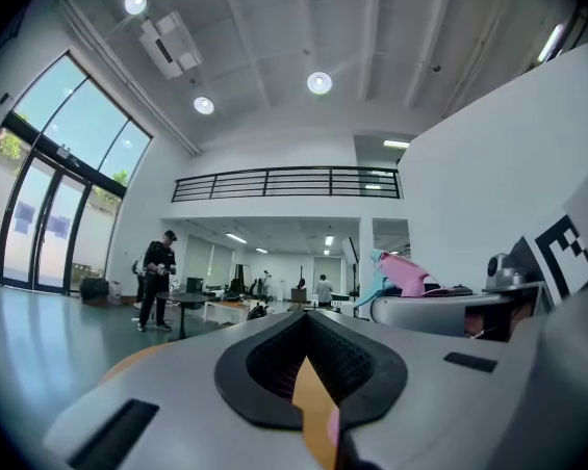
The distance from the camera to the surface at (347, 161) is 3.28 m.
The distance between the lens and the surface at (224, 146) is 4.05 m.
The straight-line distance between the surface at (299, 108) and the surface at (289, 209) is 2.96 m.
Weighing the surface at (203, 157) against the surface at (289, 209) for camera distance, the nearer is the surface at (289, 209).
In camera coordinates, the surface at (310, 166) has a depth of 3.37 m.
From the lens, the surface at (299, 108) is about 3.58 m away.
The photo places the surface at (301, 109) at a depth of 3.57 m.
